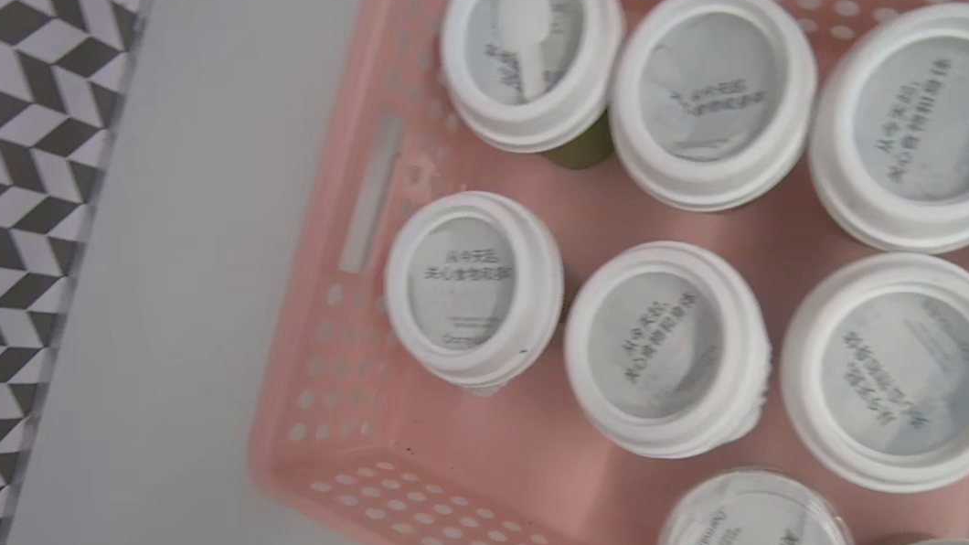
the flanked yogurt cup at (473,267) width, estimated:
75 mm
the flanked yogurt cup at (473,267) range from camera:
241 mm
